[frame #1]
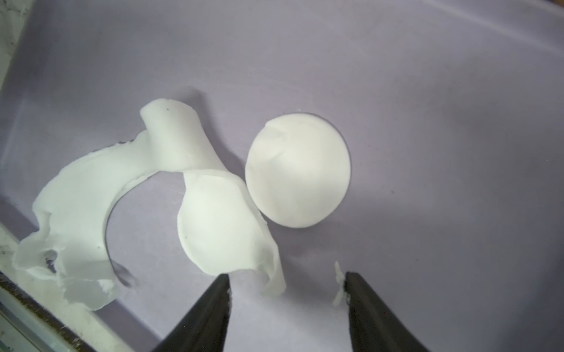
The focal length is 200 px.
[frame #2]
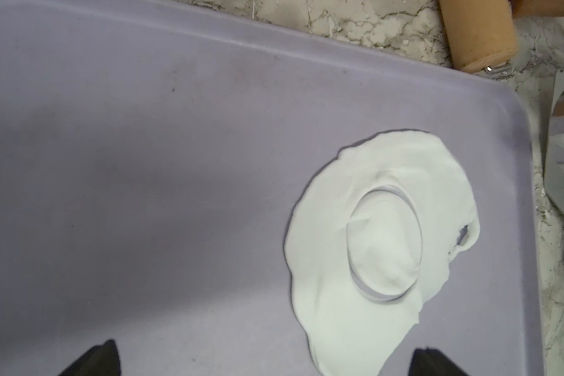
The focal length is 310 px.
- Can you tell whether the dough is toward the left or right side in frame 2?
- right
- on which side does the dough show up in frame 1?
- left
